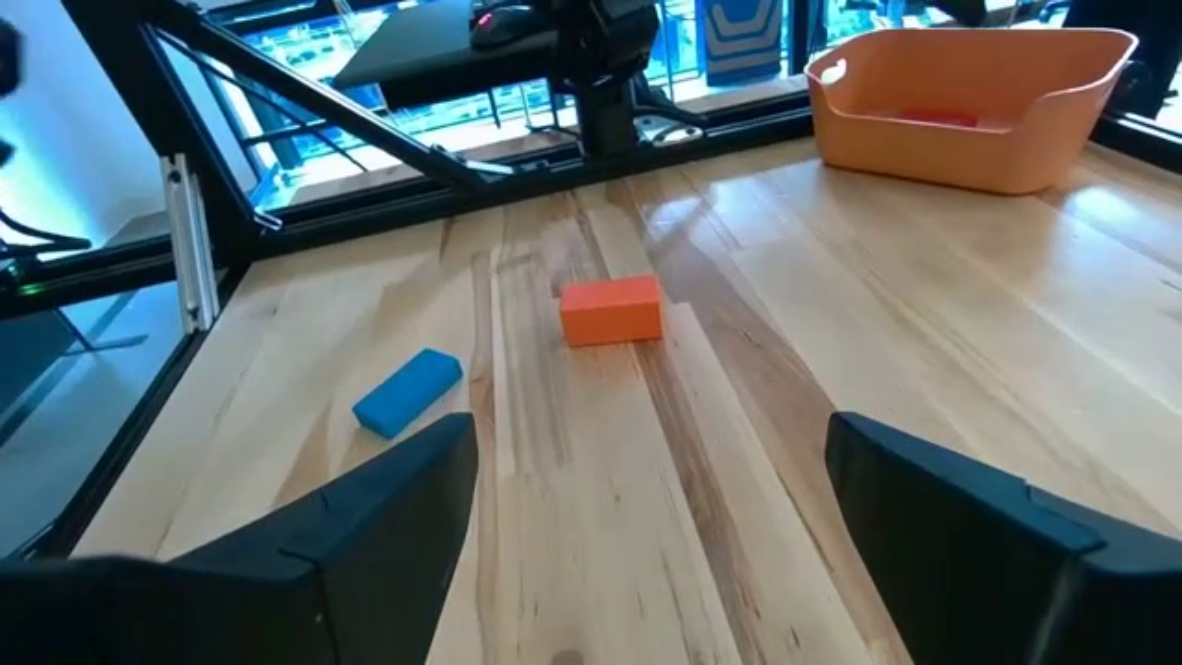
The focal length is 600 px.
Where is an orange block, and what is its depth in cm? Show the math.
Location: (610, 311)
Edge pixels: (562, 316), (658, 306)
Span in the image = sqrt((658 - 562)**2 + (316 - 306)**2) = 97 px
True span ~ 5.8 cm
Distance from the camera = focal length * true span / span in the image = 600 * 5.8 / 97 = 35.9 cm
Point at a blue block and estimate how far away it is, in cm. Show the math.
Location: (396, 403)
Edge pixels: (366, 427), (449, 356)
Span in the image = sqrt((449 - 366)**2 + (427 - 356)**2) = 109 px
True span ~ 6.2 cm
Distance from the camera = focal length * true span / span in the image = 600 * 6.2 / 109 = 34.1 cm
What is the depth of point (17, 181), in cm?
248.0
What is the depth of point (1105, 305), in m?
0.329
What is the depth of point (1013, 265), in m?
0.371
